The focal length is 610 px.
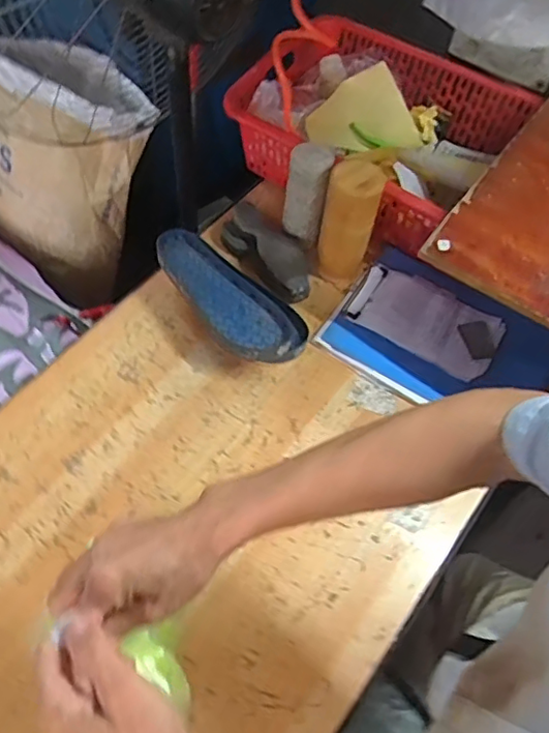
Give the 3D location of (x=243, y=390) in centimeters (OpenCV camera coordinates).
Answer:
(-4.7, 3.6, 91.8)

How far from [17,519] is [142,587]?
0.437 m

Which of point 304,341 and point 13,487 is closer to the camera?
point 13,487

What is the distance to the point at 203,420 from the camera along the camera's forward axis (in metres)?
0.893

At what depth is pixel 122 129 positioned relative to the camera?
1376 millimetres

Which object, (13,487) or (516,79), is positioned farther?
(516,79)

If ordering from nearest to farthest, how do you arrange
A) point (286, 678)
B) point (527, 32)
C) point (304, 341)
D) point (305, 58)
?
point (527, 32) < point (286, 678) < point (304, 341) < point (305, 58)

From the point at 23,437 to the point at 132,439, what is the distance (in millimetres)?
155

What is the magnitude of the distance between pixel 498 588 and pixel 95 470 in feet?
1.800

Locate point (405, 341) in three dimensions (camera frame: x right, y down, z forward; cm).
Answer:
(20.1, -4.0, 95.5)

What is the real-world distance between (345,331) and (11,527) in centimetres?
55.5

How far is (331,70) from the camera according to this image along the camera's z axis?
1160mm

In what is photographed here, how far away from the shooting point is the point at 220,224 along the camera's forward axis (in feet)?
3.428

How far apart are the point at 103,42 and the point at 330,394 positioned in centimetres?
104.7

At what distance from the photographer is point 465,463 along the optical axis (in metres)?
0.469

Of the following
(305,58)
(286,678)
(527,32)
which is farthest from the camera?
(305,58)

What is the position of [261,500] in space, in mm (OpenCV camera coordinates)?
(-11, 101, 471)

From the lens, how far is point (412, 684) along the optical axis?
139.5 centimetres

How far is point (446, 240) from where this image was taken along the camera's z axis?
2.621 ft

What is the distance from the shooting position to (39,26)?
4.366 feet

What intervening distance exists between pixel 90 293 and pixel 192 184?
0.661m

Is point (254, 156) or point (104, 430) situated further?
point (254, 156)

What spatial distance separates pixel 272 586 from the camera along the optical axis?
0.785 meters
